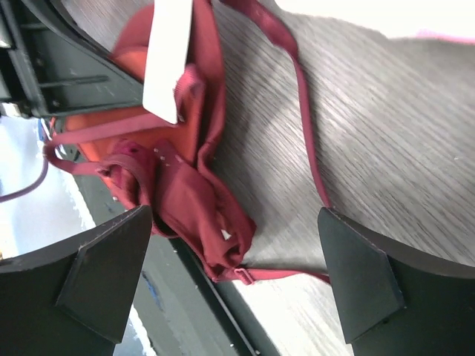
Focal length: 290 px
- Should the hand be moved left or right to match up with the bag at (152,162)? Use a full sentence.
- Measured against the claw, the bag at (152,162) lies left.
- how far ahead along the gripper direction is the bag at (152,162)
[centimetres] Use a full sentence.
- The approach-axis offset between the TCP and the bag at (152,162) is 4.6 cm.
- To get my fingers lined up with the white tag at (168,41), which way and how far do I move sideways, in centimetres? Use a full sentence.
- The sideways correction needed to align the end effector with the white tag at (168,41) is 4.1 cm left.
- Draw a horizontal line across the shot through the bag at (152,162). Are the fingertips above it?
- No.
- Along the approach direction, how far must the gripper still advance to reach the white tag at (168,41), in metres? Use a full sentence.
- The remaining forward travel before the fingers are even with the white tag at (168,41) is 0.099 m.
